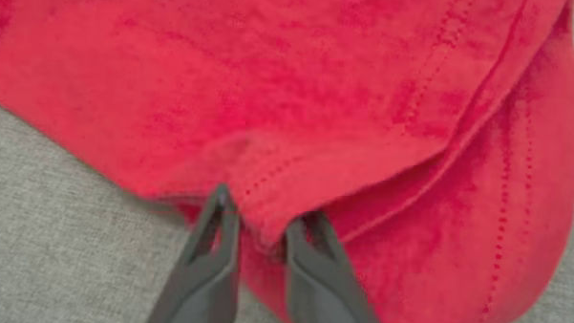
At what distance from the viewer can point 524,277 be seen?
4.42 inches

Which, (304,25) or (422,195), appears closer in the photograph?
(422,195)

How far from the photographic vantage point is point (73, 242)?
143 millimetres

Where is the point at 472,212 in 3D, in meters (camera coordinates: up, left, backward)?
(-0.012, -0.044, -0.116)

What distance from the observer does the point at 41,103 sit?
0.167 metres

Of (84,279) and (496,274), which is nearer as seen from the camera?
(496,274)

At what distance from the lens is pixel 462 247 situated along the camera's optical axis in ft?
0.374

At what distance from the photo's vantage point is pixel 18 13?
7.04 inches

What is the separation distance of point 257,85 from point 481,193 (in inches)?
2.86

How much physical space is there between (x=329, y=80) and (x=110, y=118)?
0.247ft

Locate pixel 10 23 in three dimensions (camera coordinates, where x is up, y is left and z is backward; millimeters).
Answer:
(56, 112, -180)

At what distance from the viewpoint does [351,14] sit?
143 mm

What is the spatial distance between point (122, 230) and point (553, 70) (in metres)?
0.129

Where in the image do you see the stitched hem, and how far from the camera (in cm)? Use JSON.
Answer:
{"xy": [284, 185], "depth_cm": 10.0}

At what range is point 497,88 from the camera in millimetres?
122

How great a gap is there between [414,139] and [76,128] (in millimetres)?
112

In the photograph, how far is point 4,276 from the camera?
0.138m

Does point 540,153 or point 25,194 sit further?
point 25,194
